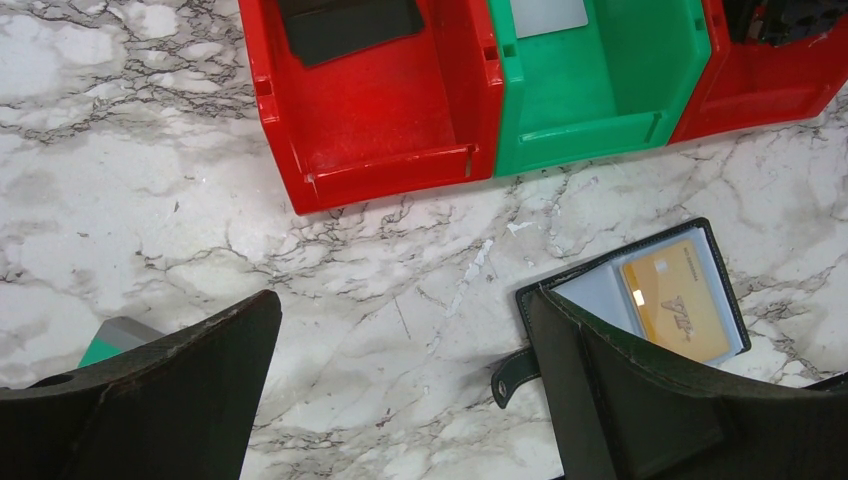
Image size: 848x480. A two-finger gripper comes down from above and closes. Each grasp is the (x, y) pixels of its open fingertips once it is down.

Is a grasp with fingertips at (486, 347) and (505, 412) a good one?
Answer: Yes

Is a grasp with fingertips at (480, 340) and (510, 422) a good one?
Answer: Yes

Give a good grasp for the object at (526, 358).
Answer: [[487, 334], [521, 420]]

